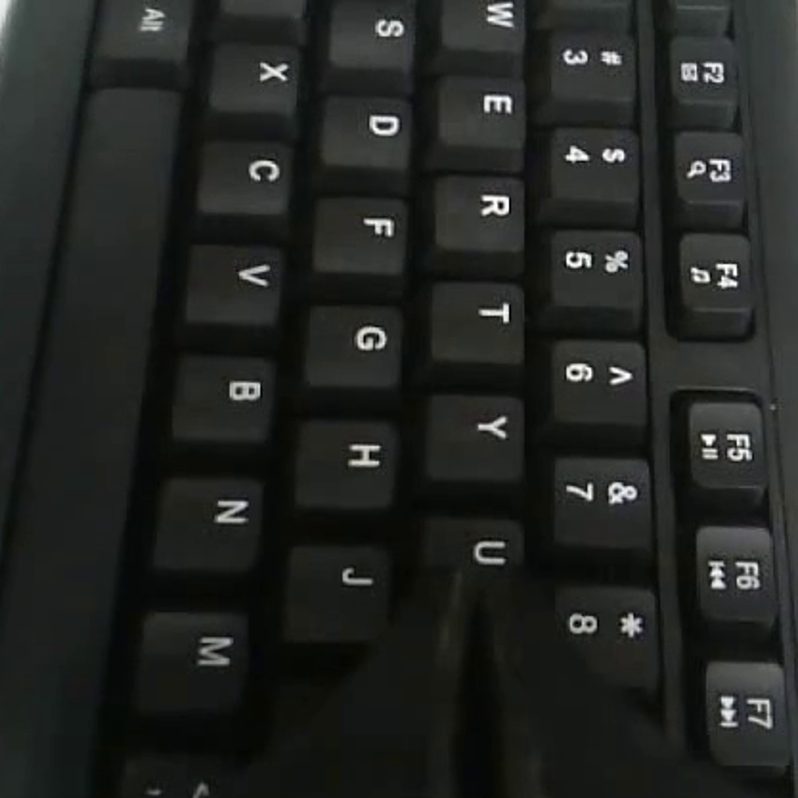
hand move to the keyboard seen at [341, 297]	0.02 m left, then 0.04 m up, then 0.05 m forward
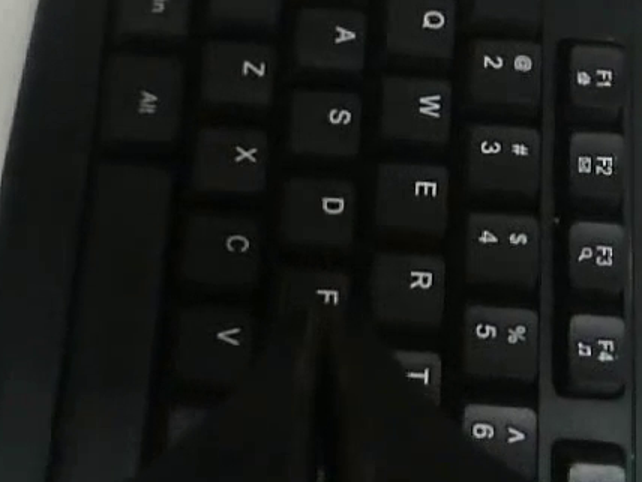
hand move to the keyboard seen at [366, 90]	0.01 m right, then 0.04 m up, then 0.05 m forward
